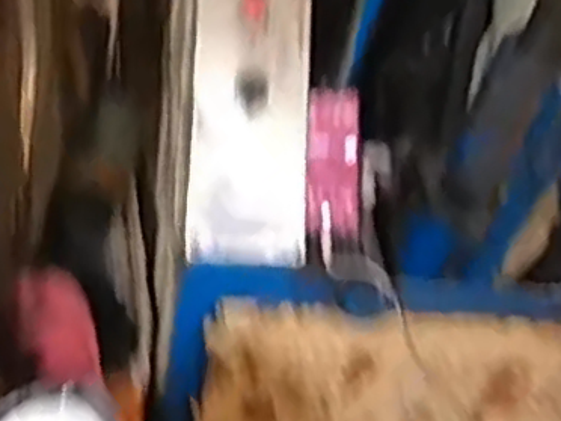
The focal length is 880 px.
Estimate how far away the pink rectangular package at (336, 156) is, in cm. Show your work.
Edges: (334, 89), (334, 241)
Physical size: about 17.1 cm
Apparent size = 241 - 89 = 152 px
Depth = focal length * physical size / apparent size = 880 * 17.1 / 152 = 99.0 cm
